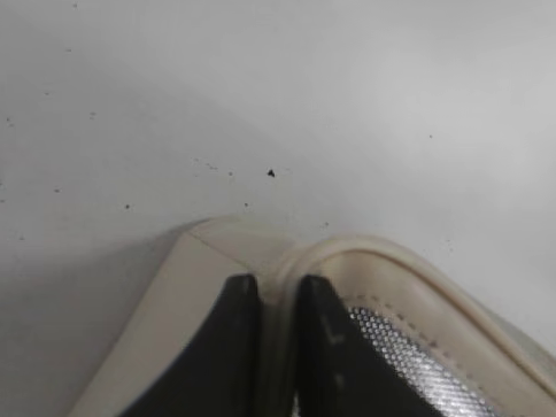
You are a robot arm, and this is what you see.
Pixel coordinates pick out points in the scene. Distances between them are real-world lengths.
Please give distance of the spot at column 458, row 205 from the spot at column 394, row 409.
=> 24.8 cm.
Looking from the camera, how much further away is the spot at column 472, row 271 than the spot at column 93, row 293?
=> 6.5 cm.
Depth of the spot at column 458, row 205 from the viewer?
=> 30.7 cm.
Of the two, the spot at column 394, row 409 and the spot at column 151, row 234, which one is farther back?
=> The spot at column 151, row 234.
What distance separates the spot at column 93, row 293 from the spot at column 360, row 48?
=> 17.3 cm.
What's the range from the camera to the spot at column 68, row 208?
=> 24.1 cm.
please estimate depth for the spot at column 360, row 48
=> 28.4 cm.
